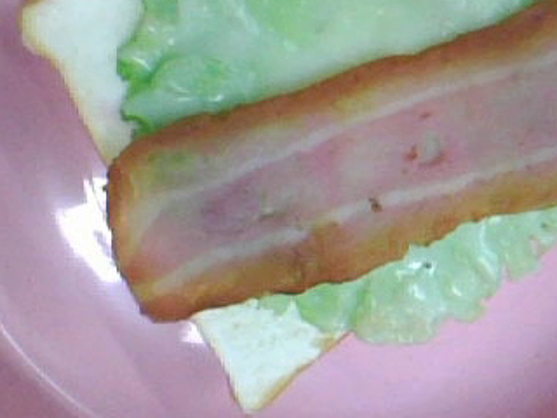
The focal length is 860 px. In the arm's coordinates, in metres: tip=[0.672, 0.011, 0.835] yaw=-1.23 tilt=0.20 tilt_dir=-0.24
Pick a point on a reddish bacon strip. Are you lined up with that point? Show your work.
Reddish bacon strip: at (307, 187)
Where the gripper would land: (255, 199)
Offset right in the picture ≈ 0.011 m
Offset up in the picture ≈ 0.002 m
Picture right, in the arm's axes = (cos(yaw), sin(yaw)) = (cos(-1.23), sin(-1.23)) = (0.334, -0.942)
Picture up, in the arm's axes = (-sin(yaw), cos(yaw)) = (0.942, 0.334)
Move = offset right × picture right + offset up × picture up = 0.011 × (0.334, -0.942) + 0.002 × (0.942, 0.334) = (0.006, -0.010) m
Goal = tip + move = (0.672, 0.011) + (0.006, -0.010) = (0.678, 0.001) m
Length of the move = √(0.006² + (-0.010)²) = 0.012 m
Lined up (within 0.02 m)? 0.012 < 0.02, so yes
